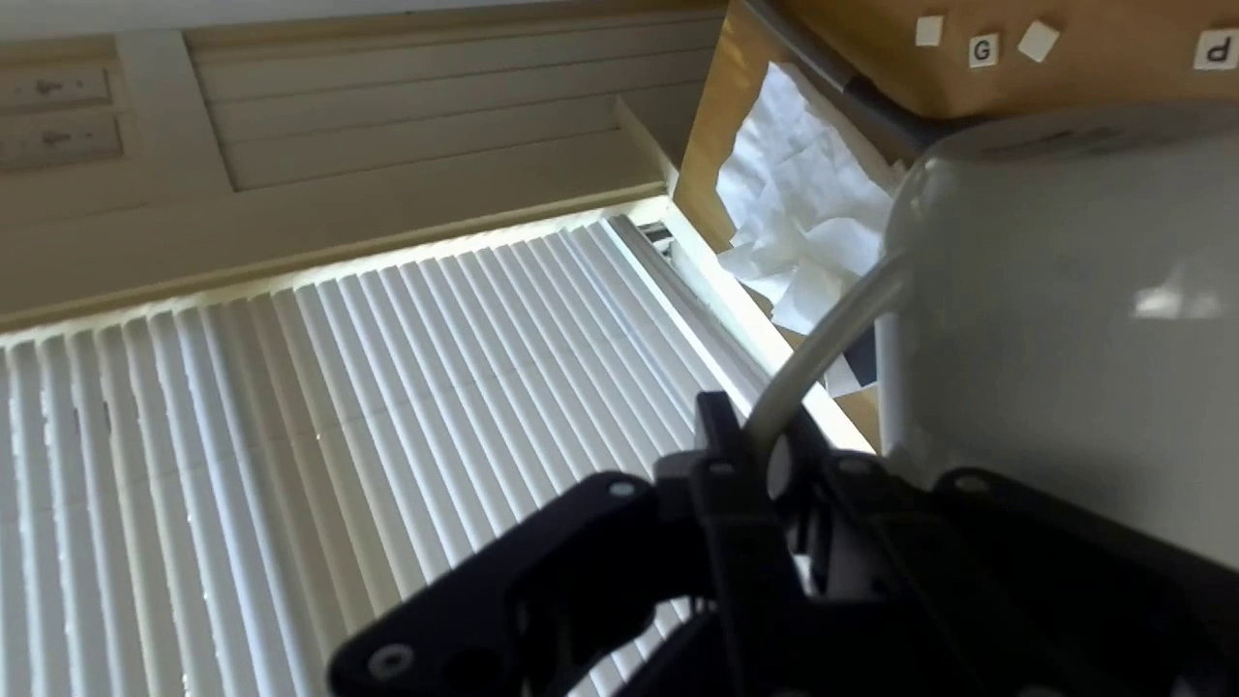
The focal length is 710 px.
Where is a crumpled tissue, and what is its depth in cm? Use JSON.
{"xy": [803, 204], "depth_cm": 59.8}
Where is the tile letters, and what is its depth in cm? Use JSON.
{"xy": [982, 49], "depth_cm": 46.0}
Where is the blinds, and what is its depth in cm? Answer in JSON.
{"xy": [386, 435], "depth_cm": 65.1}
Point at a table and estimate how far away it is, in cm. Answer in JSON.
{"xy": [1123, 58], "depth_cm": 40.0}
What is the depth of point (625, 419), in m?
0.705
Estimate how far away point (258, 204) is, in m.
0.773
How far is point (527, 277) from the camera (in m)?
0.801
